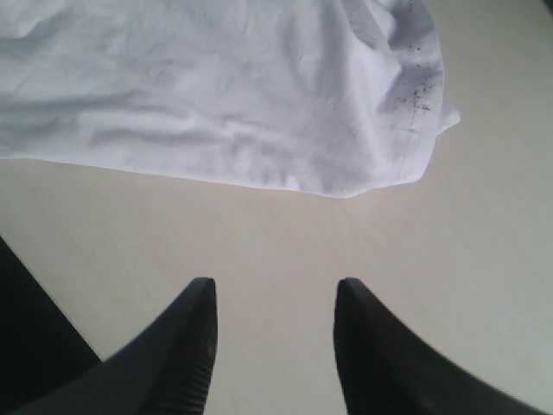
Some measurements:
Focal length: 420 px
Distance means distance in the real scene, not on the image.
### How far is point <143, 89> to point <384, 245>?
8.3 inches

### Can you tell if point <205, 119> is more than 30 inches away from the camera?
no

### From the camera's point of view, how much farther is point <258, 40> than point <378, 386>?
9.4 inches

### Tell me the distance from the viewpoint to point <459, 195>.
12.8 inches

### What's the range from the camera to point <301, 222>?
12.4 inches

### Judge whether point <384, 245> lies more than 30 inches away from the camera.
no

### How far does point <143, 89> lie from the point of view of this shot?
12.3 inches

